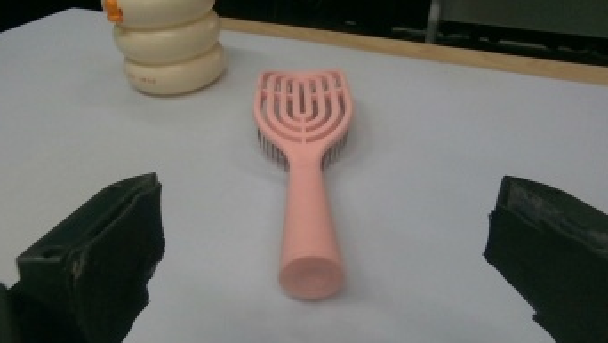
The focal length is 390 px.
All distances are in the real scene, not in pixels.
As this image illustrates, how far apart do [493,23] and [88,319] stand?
1.804 m

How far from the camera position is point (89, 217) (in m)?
0.068

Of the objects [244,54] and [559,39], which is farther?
[559,39]

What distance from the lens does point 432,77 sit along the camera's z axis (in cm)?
38.8

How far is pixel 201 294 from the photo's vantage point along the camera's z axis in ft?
0.658

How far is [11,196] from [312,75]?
246mm

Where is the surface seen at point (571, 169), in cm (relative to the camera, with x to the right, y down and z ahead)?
(18.1, -0.1, 26.9)

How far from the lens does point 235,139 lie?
31.2cm

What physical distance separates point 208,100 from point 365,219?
20.4cm

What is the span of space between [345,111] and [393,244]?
103 millimetres

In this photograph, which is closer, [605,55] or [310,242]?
[310,242]

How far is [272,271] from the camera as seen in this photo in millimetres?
212

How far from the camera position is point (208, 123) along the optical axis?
33.3cm

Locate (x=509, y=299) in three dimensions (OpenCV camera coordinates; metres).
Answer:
(0.102, 0.064, 0.195)

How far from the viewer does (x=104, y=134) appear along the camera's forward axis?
0.324 m

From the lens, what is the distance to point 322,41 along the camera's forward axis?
52.3 centimetres

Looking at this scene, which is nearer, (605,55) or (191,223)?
(191,223)

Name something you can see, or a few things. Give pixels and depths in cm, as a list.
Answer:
- cup (164,29): 33.3 cm
